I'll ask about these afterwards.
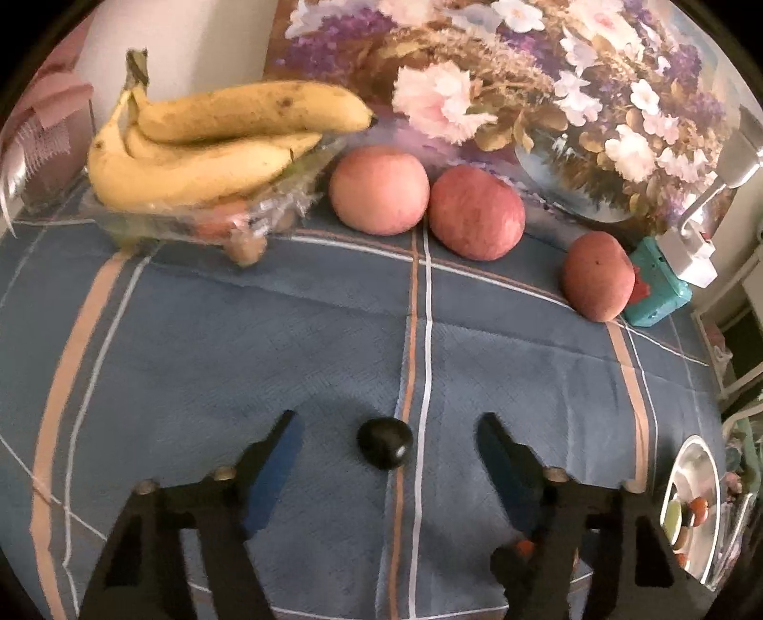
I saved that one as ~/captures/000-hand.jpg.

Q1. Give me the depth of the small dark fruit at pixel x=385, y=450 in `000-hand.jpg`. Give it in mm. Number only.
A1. 123

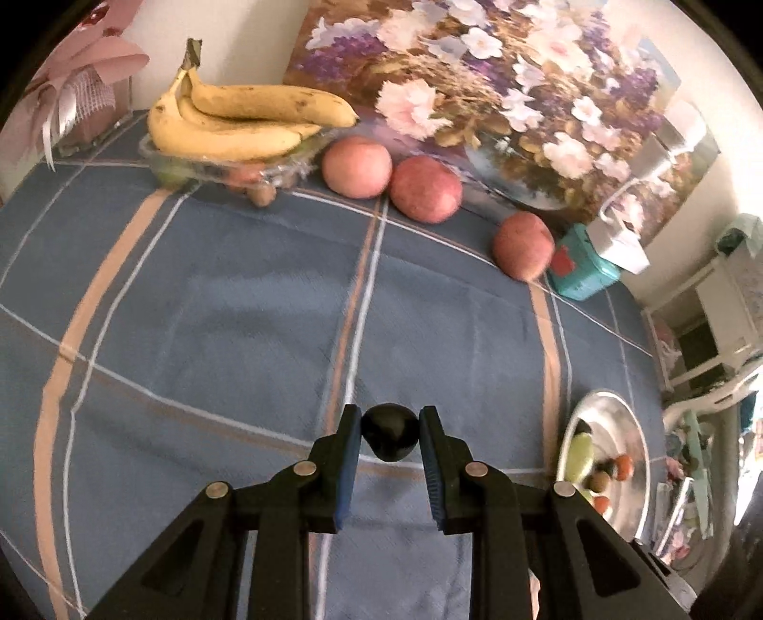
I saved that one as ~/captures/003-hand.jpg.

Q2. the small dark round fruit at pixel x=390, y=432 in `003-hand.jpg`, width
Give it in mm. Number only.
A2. 24

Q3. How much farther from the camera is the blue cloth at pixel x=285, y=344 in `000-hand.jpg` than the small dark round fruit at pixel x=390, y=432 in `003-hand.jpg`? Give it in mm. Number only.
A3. 36

